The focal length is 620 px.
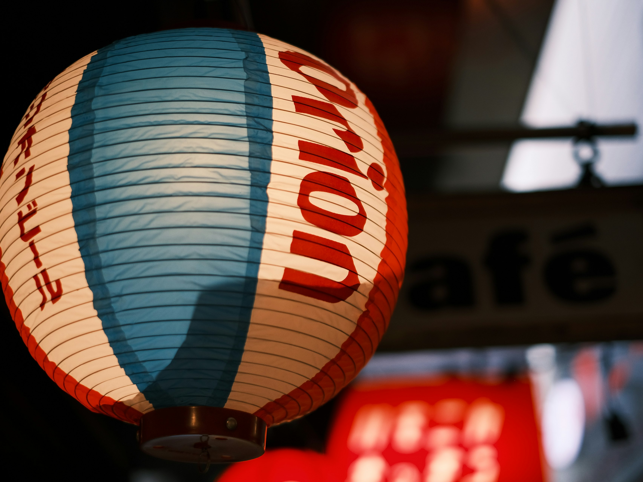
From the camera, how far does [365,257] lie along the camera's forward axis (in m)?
1.02

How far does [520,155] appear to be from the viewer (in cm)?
415

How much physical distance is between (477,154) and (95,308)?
334 centimetres

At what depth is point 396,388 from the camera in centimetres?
444

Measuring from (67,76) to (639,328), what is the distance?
6.28 ft

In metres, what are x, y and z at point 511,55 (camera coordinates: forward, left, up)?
(3.22, -0.99, 0.96)

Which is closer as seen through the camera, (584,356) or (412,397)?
(412,397)

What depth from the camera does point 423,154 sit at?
3186mm

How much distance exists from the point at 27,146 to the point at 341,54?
219 centimetres

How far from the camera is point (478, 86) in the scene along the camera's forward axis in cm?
336

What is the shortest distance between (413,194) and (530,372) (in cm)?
474

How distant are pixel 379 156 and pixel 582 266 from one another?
1.37 m

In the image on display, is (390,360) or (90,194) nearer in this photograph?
(90,194)

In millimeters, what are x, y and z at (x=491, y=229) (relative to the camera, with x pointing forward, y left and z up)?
(2294, -629, 41)

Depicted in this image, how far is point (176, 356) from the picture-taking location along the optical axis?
3.10 feet

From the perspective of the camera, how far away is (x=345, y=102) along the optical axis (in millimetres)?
1123

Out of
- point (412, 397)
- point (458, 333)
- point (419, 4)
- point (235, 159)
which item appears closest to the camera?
point (235, 159)

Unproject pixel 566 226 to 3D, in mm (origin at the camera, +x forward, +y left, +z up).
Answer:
(2263, -891, 51)

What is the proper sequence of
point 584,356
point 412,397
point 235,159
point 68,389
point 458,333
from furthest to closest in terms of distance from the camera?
point 584,356 > point 412,397 > point 458,333 > point 68,389 > point 235,159

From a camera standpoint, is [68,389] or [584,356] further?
[584,356]

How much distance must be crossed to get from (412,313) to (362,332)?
1106 millimetres

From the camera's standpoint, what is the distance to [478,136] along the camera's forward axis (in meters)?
2.53

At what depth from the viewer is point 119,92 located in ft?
3.27
